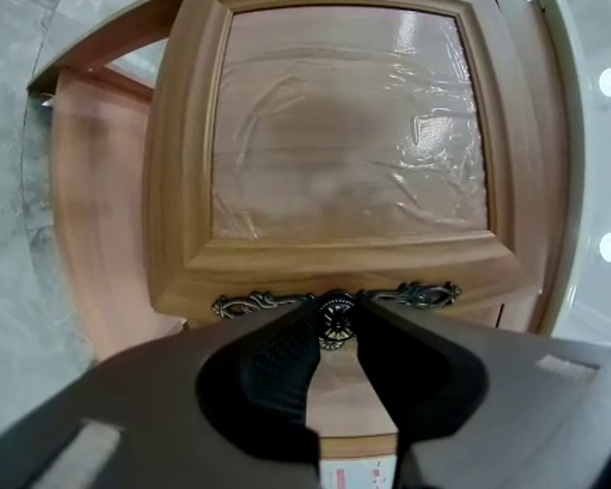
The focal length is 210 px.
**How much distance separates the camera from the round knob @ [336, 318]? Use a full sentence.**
The camera sees the round knob @ [336, 318] at a depth of 4.1 inches.

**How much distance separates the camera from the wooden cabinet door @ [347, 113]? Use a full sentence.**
The camera sees the wooden cabinet door @ [347, 113] at a depth of 4.7 inches.

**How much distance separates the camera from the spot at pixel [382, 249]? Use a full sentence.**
The camera sees the spot at pixel [382, 249] at a depth of 5.1 inches.

